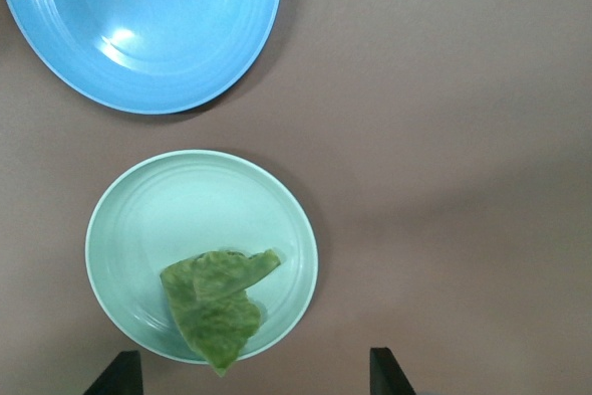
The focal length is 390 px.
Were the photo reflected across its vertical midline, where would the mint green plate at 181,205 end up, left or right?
right
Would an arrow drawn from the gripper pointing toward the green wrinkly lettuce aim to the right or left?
left
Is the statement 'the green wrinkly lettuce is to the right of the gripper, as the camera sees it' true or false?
false
